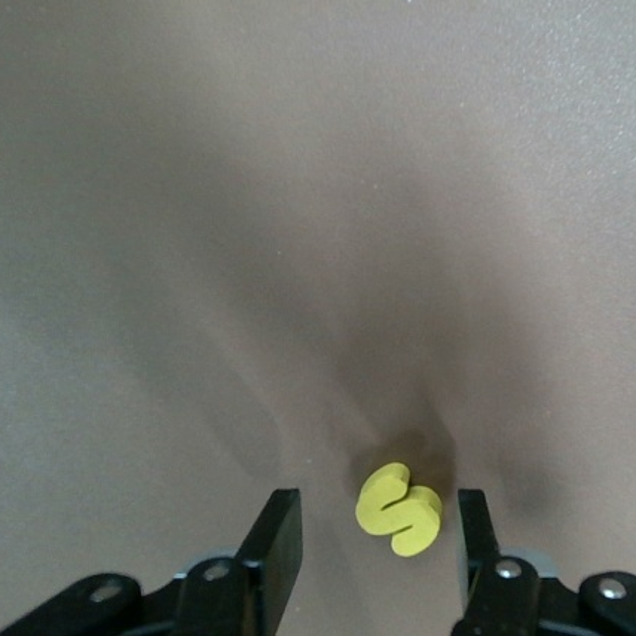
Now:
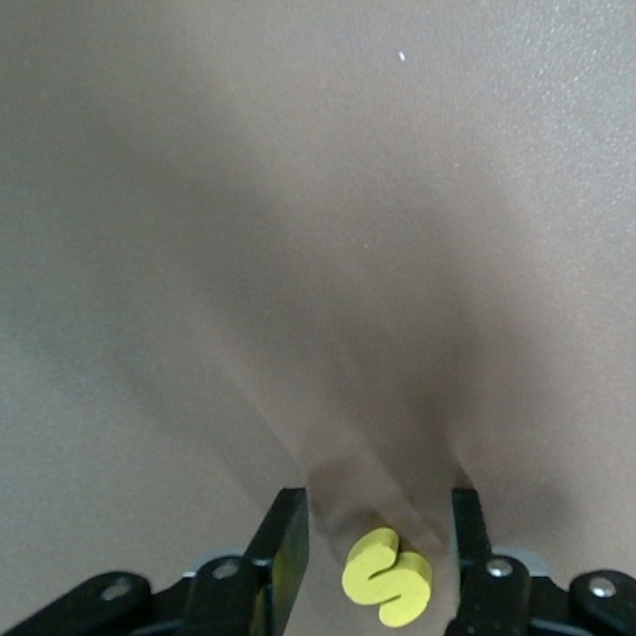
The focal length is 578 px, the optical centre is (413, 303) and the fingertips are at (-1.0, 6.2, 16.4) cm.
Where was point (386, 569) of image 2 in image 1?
[398, 500]
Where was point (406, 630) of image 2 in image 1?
[417, 560]
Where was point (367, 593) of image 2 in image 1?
[380, 524]
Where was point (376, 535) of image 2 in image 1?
[388, 469]
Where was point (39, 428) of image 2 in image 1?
[37, 395]
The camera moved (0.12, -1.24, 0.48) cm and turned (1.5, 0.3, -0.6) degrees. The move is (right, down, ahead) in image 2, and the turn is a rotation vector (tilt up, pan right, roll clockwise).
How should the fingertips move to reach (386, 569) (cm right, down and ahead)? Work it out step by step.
Match in image 1: (398, 500)
Lens distortion: small
Without the rotation = (398, 500) rotated by (-1.5, -0.3, 0.6) degrees = (393, 517)
Disparity in y = 517 - 569 = -52 px
Pixels from centre = 517 - 303 = 214 px
Depth = (focal length × move down - pixels from centre × move ahead) / disparity = (578 × (-1.24) - 214 × 0.48) / (-52) = (-716.72 - 102.72) / (-52) = -819.44 / (-52) = 15.8 cm
Right of the camera = (x - centre x) × depth / focal length = (386 - 413) × 15.8 / 578 = -0.7 cm
Down from the camera = (y - centre y) × depth / focal length = (569 - 303) × 15.8 / 578 = 7.3 cm
From the fingertips = (right, down, depth) - fingertips = (-0.7, 7.3, 15.8) - (-1.0, 6.2, 16.4) = (0.3, 1.1, -0.6) cm
Between the fingers? maybe
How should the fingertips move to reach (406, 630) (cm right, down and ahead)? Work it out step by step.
Match in image 1: (417, 560)
Lens distortion: small
Without the rotation = (417, 560) rotated by (-1.5, -0.3, 0.6) degrees = (411, 578)
Disparity in y = 578 - 630 = -52 px
Pixels from centre = 578 - 303 = 275 px
Depth = (focal length × move down - pixels from centre × move ahead) / disparity = (578 × (-1.24) - 275 × 0.48) / (-52) = (-716.72 - 132) / (-52) = -848.72 / (-52) = 16.3 cm
Right of the camera = (x - centre x) × depth / focal length = (406 - 413) × 16.3 / 578 = -0.2 cm
Down from the camera = (y - centre y) × depth / focal length = (630 - 303) × 16.3 / 578 = 9.2 cm
From the fingertips = (right, down, depth) - fingertips = (-0.2, 9.2, 16.3) - (-1.0, 6.2, 16.4) = (0.8, 3.0, -0.1) cm
Between the fingers? no
